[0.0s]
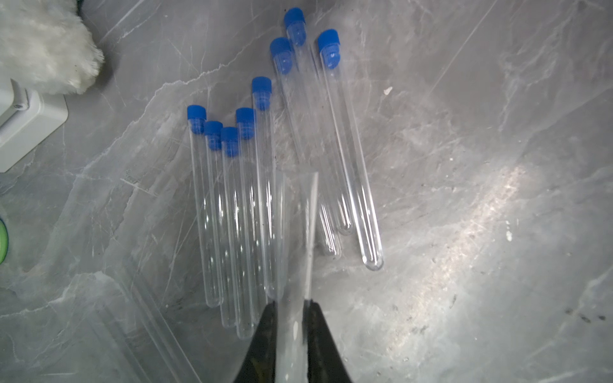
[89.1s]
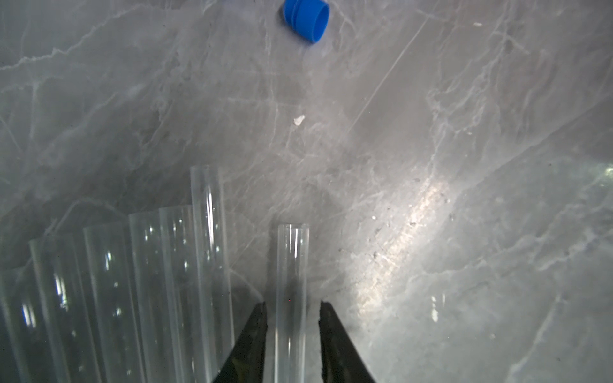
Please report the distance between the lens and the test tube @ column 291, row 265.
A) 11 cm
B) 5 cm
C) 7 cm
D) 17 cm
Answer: A) 11 cm
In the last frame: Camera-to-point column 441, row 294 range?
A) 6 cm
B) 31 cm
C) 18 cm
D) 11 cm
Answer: D) 11 cm
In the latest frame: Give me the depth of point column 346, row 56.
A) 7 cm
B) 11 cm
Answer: B) 11 cm
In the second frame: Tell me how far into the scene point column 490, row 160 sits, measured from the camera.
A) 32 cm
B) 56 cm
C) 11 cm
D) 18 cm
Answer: C) 11 cm
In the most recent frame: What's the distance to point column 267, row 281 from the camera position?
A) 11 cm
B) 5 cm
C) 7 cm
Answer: A) 11 cm
